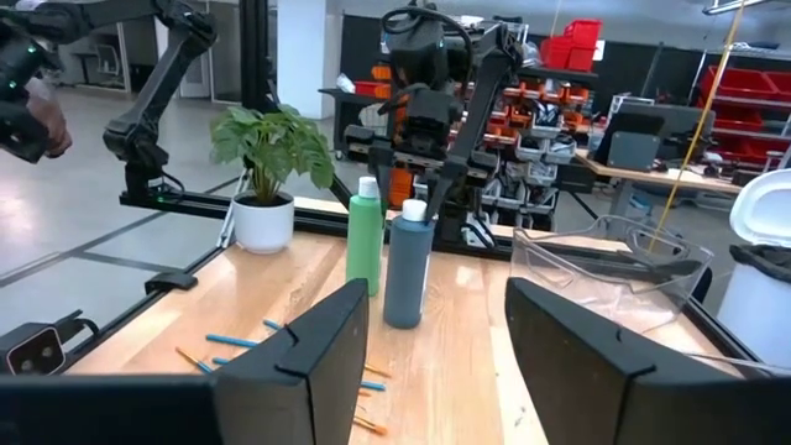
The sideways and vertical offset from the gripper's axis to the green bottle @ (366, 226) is 52 millimeters left and 131 millimeters down.
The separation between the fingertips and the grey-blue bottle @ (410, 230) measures 342 millimeters.
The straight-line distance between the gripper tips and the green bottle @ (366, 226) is 417 millimeters.
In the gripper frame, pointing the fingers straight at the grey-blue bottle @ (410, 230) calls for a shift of 3 millimeters right and 109 millimeters down.
